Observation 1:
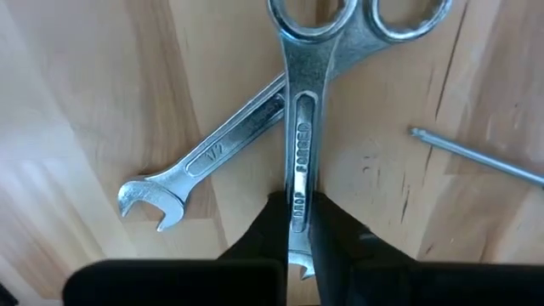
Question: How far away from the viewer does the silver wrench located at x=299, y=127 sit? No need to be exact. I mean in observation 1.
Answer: 81 millimeters

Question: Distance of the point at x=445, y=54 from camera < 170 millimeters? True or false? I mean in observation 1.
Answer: true

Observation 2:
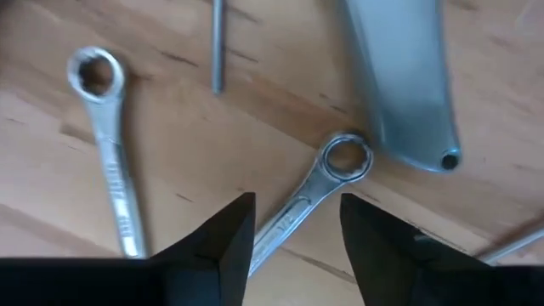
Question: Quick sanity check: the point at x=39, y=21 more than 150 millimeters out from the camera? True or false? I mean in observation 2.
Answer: false

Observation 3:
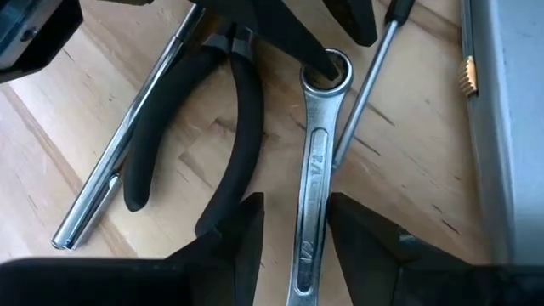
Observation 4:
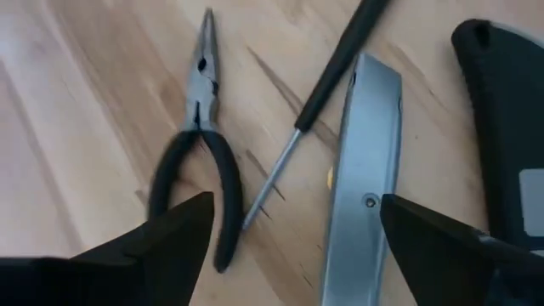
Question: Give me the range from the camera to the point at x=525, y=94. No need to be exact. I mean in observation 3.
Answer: 77 millimeters

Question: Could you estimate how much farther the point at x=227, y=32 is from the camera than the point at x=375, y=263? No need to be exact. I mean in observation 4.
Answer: 55 millimeters

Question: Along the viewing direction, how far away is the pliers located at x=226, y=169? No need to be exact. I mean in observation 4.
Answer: 153 millimeters

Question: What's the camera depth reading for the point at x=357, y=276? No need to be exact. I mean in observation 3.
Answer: 81 millimeters

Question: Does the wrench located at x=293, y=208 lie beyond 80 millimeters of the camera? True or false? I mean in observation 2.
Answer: true

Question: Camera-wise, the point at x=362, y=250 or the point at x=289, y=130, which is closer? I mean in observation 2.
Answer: the point at x=362, y=250

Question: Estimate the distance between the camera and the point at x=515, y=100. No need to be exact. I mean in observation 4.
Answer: 120 millimeters

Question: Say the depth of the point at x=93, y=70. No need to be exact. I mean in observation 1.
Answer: 75 millimeters

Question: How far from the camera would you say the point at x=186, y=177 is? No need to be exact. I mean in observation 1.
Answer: 92 millimeters

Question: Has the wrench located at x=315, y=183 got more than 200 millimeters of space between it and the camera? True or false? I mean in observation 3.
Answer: false

